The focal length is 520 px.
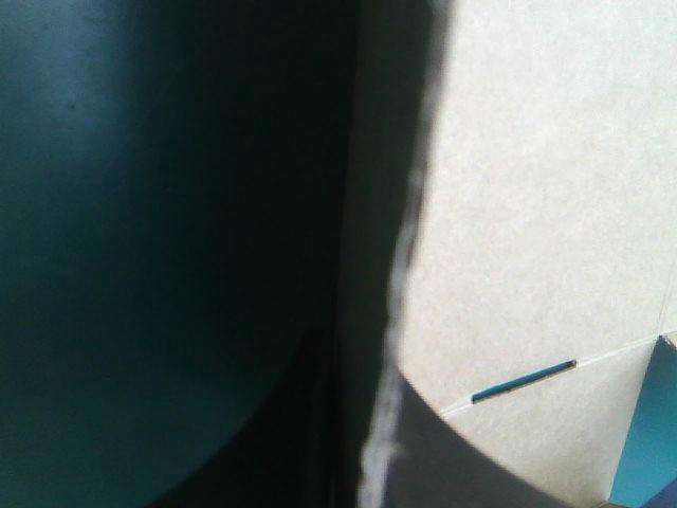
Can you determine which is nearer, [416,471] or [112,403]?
[416,471]

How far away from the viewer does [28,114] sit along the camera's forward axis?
0.329 ft

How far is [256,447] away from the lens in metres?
0.072

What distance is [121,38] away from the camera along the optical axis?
0.101 m

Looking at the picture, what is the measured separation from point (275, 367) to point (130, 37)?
8.7cm

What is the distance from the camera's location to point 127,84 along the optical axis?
0.342ft

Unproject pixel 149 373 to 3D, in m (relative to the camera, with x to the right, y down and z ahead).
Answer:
(-0.043, 0.034, 0.124)

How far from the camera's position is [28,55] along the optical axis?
0.098m

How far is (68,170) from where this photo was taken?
0.105 meters

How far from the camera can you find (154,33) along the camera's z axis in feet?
0.341

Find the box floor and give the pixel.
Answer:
(529, 212)

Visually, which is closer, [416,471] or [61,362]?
[416,471]

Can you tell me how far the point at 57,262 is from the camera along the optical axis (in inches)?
4.23

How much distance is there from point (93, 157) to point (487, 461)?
89 millimetres

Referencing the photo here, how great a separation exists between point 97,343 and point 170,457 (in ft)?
0.127

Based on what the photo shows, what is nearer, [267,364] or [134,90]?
[134,90]

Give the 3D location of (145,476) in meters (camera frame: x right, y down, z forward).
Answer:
(-0.047, 0.062, 0.132)

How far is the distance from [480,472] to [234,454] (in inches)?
1.26
